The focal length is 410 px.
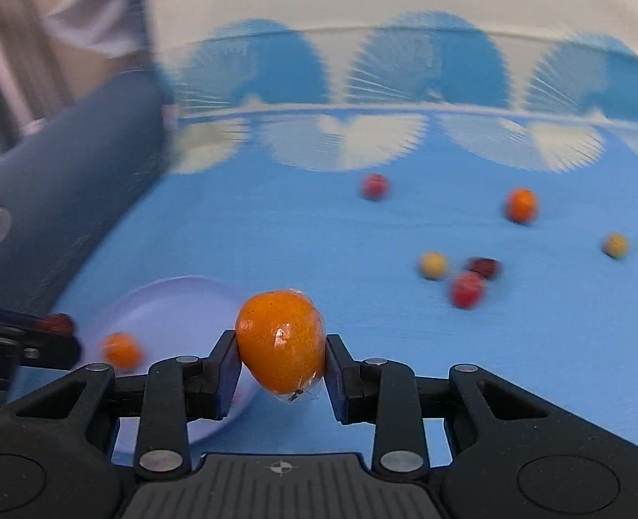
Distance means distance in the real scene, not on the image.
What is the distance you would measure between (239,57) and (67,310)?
0.475 meters

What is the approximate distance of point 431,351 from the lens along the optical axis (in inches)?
12.90

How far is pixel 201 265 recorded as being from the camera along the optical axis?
0.457 metres

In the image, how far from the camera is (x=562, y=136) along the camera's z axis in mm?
527

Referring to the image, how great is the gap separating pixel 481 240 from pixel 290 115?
395 millimetres

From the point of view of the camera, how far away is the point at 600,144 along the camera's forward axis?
0.501 metres

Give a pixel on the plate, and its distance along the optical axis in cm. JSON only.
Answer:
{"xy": [172, 306], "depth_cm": 39.8}

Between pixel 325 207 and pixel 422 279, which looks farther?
pixel 325 207

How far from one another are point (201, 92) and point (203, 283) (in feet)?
1.339

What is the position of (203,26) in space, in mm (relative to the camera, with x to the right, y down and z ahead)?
(-190, -397, 595)

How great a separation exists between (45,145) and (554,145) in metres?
0.730

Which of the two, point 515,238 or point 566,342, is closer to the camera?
point 566,342

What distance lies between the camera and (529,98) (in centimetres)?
56.2

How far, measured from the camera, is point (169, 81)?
2.110 ft

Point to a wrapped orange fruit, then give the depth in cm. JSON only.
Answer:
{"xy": [281, 341], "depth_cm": 12.4}

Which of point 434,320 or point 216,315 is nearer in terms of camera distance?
point 434,320

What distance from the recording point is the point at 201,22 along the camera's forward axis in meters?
0.590

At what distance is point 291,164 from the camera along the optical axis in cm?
58.7

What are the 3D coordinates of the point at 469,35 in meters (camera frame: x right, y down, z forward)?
(0.239, -0.340, 0.532)
